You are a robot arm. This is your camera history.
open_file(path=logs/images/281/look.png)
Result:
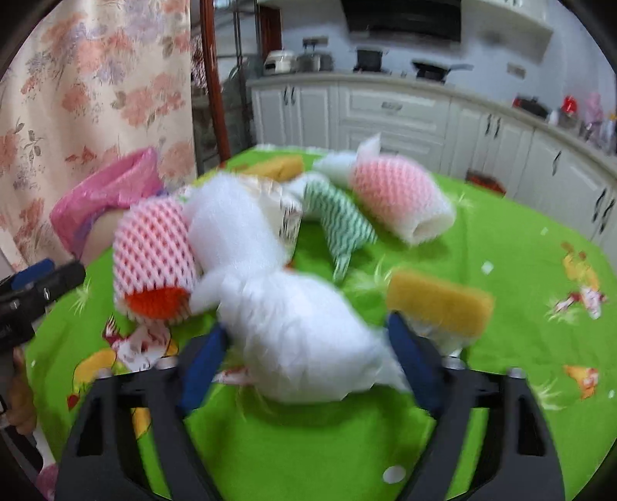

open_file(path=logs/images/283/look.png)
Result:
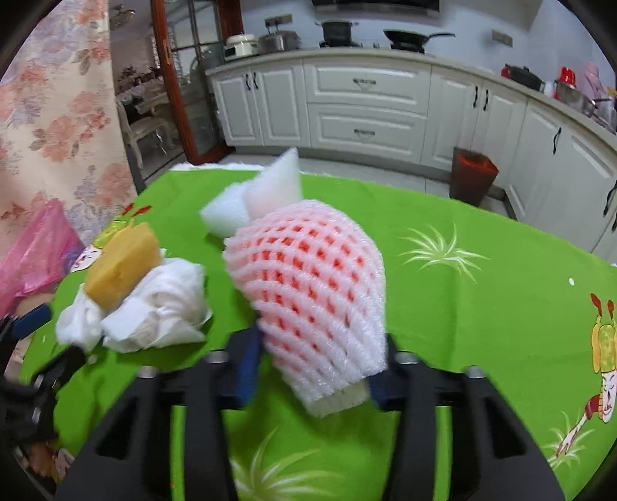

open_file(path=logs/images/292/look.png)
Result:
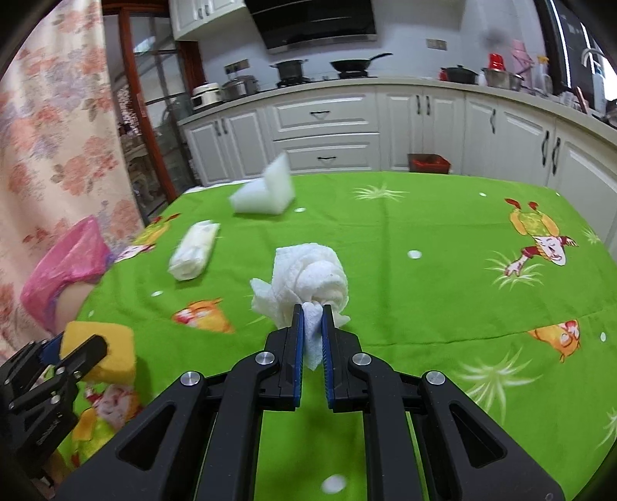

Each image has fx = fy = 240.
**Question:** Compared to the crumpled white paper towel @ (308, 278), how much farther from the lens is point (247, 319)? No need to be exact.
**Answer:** 3 inches

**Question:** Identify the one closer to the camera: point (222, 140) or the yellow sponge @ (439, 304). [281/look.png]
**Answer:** the yellow sponge @ (439, 304)

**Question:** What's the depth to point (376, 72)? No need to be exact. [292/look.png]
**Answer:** 56 inches

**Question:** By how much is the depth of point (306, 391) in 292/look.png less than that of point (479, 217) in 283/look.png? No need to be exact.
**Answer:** 2 inches

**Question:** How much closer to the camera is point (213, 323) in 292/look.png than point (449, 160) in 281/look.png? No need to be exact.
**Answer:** 42 inches

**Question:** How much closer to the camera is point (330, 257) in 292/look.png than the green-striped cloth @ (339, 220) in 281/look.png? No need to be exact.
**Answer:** 2 inches

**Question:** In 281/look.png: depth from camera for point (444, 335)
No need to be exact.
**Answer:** 4 inches

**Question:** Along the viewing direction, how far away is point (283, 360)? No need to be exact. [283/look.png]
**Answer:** 4 inches

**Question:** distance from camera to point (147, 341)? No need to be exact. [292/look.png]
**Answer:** 7 inches

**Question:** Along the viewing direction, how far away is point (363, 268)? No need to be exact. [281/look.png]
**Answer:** 8 inches

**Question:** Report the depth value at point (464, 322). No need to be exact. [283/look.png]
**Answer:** 5 inches

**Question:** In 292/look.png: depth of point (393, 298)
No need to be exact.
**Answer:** 7 inches

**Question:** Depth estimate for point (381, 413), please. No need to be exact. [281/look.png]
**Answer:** 4 inches

